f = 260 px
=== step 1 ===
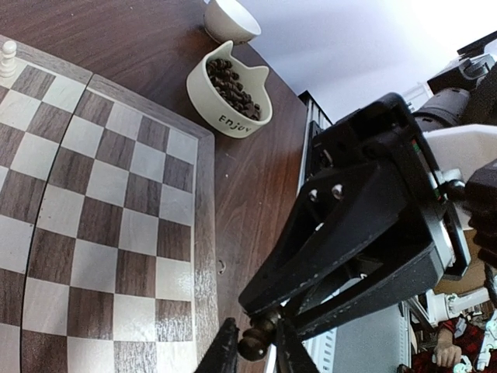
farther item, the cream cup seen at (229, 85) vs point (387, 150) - the cream cup seen at (229, 85)
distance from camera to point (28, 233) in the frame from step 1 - 11.4 cm
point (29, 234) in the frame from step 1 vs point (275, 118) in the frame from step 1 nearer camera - point (29, 234) in the frame from step 1
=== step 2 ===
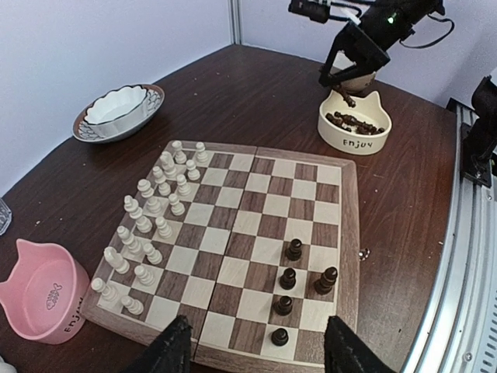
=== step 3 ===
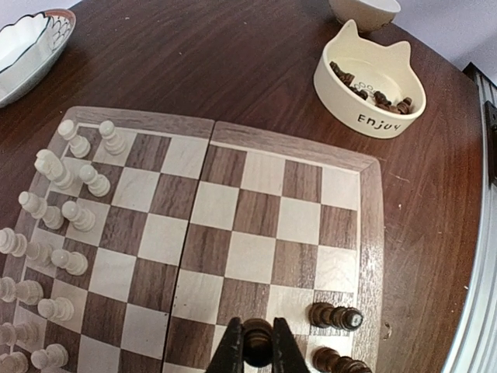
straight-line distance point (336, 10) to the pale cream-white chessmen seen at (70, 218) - 40.9 cm
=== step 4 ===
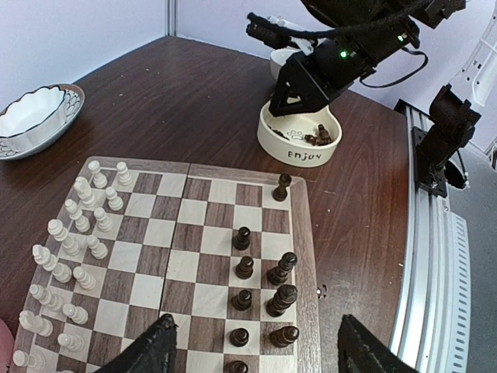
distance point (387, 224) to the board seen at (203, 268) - 25.0 cm
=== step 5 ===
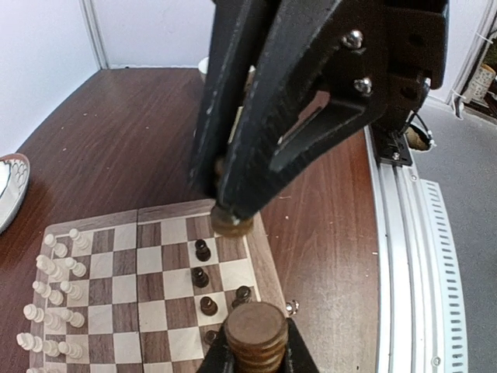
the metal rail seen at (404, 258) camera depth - 28.7 cm
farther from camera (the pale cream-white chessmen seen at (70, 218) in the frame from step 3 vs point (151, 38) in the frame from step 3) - point (151, 38) in the frame from step 3
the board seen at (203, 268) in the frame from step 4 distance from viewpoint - 23.2 cm
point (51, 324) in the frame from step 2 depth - 22.1 cm
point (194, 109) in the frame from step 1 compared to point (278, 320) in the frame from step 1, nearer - point (278, 320) in the frame from step 1
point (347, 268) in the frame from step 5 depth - 28.1 cm
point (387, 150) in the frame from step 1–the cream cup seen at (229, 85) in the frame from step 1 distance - 29.8 cm
